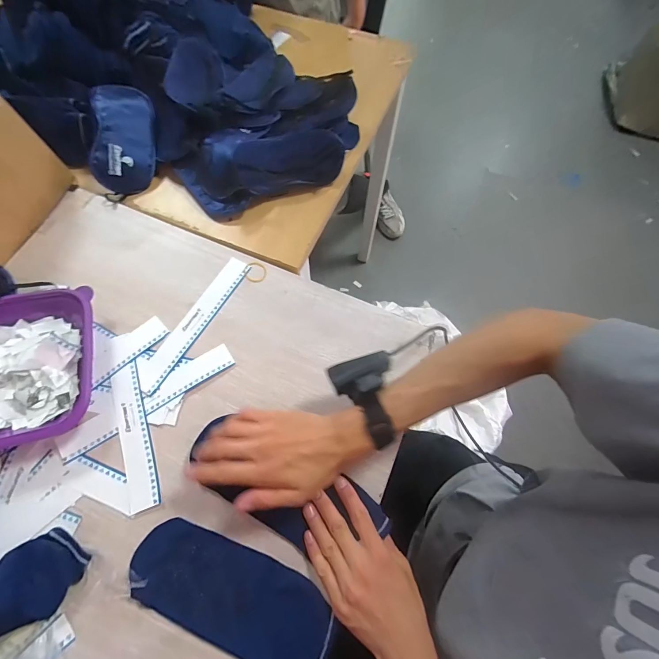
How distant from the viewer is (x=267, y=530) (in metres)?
0.382

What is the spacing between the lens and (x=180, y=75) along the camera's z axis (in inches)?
21.73

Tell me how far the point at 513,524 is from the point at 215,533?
33.3 cm

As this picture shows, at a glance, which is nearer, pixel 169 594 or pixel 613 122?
pixel 169 594

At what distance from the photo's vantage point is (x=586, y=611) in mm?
260

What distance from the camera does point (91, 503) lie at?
382 mm

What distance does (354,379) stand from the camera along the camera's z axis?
365 mm

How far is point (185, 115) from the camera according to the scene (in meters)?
0.569

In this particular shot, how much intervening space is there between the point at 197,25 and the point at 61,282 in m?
0.566

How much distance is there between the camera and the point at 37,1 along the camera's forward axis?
537 mm

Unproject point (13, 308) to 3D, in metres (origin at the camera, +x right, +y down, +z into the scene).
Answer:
(-0.405, -0.027, 0.441)

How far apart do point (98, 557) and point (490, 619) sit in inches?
15.85

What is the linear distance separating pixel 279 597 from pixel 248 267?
0.403m

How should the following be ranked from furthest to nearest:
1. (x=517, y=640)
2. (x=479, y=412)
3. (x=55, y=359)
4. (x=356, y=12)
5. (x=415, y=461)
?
(x=356, y=12), (x=479, y=412), (x=415, y=461), (x=55, y=359), (x=517, y=640)

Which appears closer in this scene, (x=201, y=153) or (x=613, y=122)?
(x=201, y=153)

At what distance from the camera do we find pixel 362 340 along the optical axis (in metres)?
0.465

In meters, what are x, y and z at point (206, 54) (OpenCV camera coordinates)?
(-0.212, -0.474, 0.593)

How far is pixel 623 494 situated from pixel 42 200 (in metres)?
0.799

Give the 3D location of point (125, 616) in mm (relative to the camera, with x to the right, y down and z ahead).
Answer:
(-205, 288, 345)

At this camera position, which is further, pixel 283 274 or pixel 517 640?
pixel 283 274

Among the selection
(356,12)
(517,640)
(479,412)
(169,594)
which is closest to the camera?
(517,640)

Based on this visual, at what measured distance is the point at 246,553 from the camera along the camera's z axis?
0.370 m

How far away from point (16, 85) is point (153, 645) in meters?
0.811
